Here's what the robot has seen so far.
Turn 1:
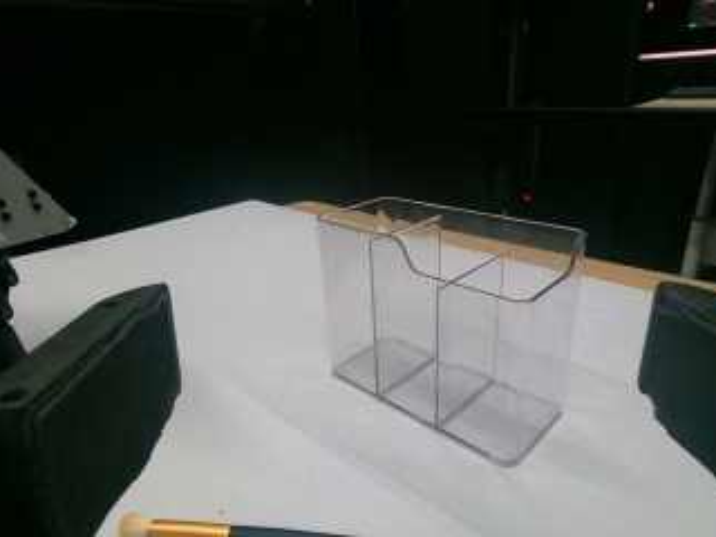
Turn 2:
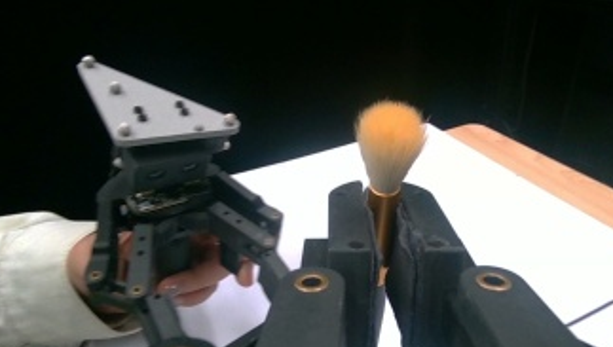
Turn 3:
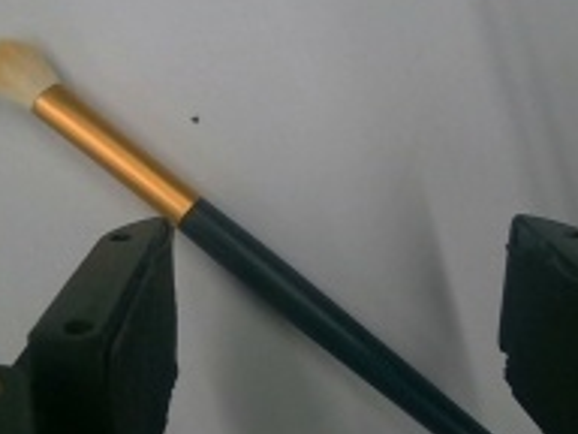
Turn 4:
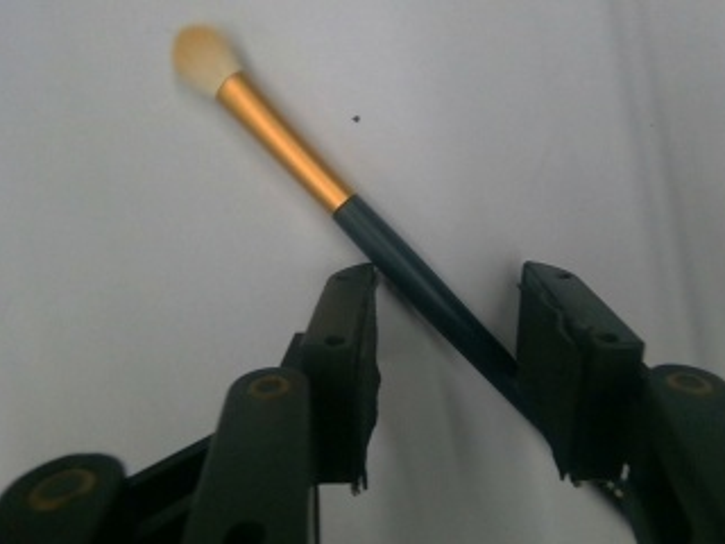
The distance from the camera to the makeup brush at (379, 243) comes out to 4 inches.
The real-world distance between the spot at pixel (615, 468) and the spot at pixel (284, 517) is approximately 2 inches.
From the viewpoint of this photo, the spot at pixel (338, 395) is 3 inches away.
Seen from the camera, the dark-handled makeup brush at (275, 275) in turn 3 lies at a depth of 5 inches.
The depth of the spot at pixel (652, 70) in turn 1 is 56 inches.
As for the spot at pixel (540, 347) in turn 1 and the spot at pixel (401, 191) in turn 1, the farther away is the spot at pixel (401, 191) in turn 1.
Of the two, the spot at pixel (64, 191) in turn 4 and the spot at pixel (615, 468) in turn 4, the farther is the spot at pixel (64, 191) in turn 4.
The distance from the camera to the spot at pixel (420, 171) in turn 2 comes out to 21 inches.
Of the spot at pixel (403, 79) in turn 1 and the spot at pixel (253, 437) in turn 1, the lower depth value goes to the spot at pixel (253, 437) in turn 1.
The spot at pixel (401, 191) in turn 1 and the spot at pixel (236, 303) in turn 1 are 51 inches apart.
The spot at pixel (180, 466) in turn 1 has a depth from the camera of 9 inches.
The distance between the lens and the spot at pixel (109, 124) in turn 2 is 9 inches.
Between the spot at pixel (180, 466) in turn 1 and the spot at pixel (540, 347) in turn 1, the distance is 7 inches.
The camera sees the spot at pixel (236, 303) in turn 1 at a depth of 16 inches.
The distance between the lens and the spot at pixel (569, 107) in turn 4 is 4 inches.
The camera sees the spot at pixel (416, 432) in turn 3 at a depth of 5 inches.
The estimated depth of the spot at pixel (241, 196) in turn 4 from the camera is 4 inches.
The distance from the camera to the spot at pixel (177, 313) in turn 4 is 5 inches.
